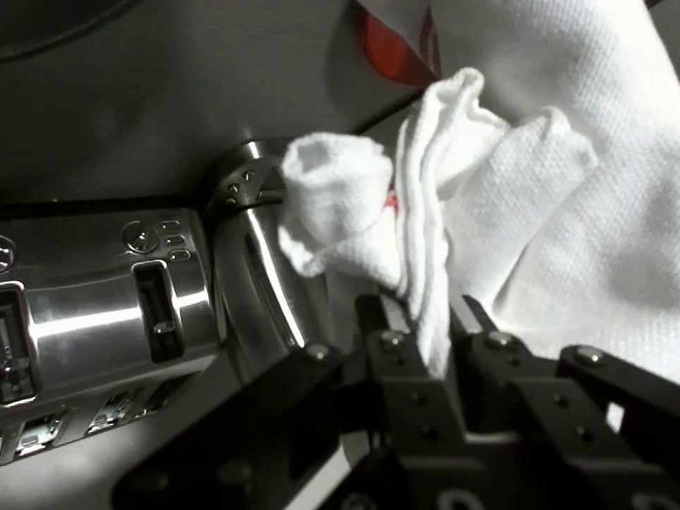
(1) Let me know the depth of point [252, 159]. (Unit: centimetres)
Solution: 50.0 centimeters from the camera.
(2) Can you tell how far point [105, 225] is from the camera? (Unit: centimetres)
Solution: The depth is 44.3 centimeters.
(3) Checking: how far is point [387, 178] from my camera right now? (Unit: centimetres)
Solution: About 15.2 centimeters.
(4) Give me the range from the camera to point [266, 177]. (Unit: centimetres)
Solution: The camera is 53.7 centimeters from point [266, 177].
(5) Depth order question: does point [443, 394] come after point [210, 197] going away from the camera?
Solution: No.
(6) Work out how far point [231, 193] is from the camera's viewpoint. (Unit: centimetres)
Solution: That's 52.9 centimeters.
